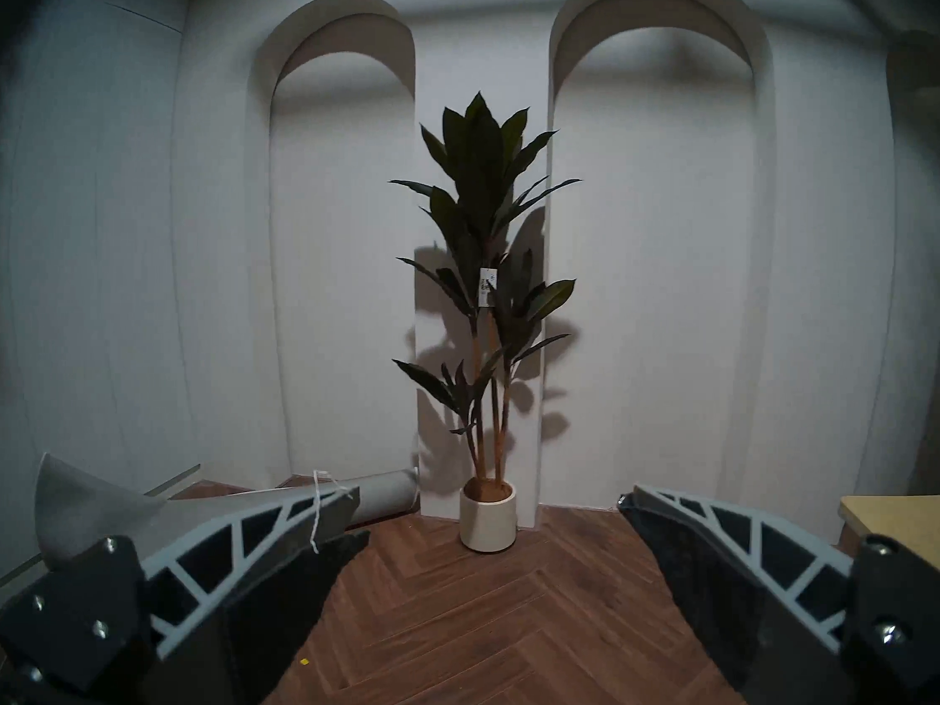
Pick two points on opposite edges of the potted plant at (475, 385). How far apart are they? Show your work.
True span: about 145.5 cm
Edge pixels: (468, 546), (489, 110)
Span in pixels = sqrt((489 - 468)^2 + (546 - 110)^2) = 437 px
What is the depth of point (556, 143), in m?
1.535
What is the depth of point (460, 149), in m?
1.104
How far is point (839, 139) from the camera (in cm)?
117.6
